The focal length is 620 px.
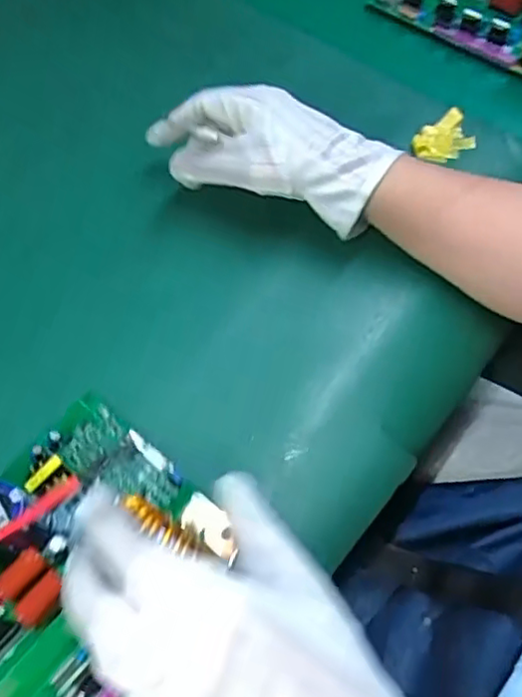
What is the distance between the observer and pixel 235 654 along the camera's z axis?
0.243 meters

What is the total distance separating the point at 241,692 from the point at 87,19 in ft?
1.622

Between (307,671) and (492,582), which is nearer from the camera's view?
(307,671)

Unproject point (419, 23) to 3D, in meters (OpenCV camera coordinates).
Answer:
(0.135, -0.278, 0.528)

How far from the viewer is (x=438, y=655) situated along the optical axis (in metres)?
0.422

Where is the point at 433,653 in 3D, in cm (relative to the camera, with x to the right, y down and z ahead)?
(11.4, 20.2, 43.0)

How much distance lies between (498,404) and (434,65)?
0.300m

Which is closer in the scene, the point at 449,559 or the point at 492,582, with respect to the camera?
the point at 492,582

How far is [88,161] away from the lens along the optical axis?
1.554 ft

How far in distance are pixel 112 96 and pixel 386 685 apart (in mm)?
443

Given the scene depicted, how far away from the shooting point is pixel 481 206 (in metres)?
0.393

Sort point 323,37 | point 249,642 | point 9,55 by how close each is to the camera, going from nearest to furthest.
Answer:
point 249,642 < point 9,55 < point 323,37

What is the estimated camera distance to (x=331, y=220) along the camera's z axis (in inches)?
16.06

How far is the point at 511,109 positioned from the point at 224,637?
43.9cm

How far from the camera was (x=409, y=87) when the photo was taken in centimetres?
50.4

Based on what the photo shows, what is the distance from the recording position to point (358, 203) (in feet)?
1.278

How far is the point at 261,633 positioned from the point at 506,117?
420 millimetres

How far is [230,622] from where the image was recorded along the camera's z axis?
24.6 cm

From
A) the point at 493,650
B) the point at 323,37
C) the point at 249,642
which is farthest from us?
the point at 323,37

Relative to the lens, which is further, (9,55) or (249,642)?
(9,55)

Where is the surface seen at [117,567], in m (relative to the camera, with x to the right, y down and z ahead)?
(-0.061, 0.092, 0.263)

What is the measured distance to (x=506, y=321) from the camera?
42.9 cm

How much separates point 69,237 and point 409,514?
1.144 ft
